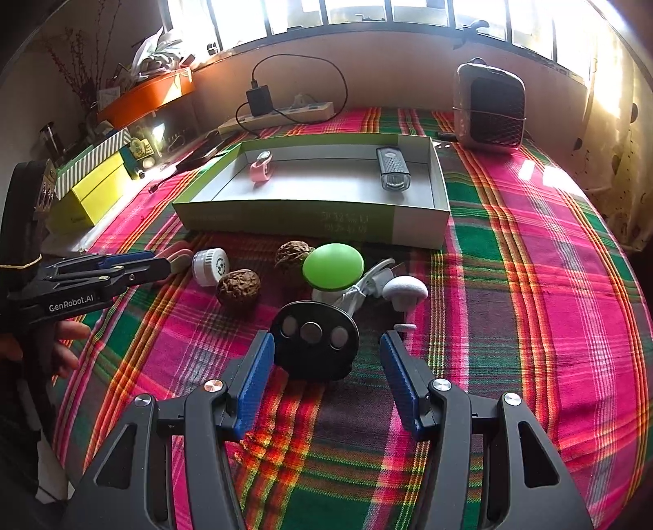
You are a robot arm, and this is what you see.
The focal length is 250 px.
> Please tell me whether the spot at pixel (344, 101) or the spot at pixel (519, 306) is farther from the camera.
the spot at pixel (344, 101)
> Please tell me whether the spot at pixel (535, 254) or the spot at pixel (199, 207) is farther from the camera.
the spot at pixel (199, 207)
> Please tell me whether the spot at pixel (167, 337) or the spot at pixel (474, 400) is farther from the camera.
the spot at pixel (167, 337)
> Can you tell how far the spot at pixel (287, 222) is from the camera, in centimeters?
19.0 cm
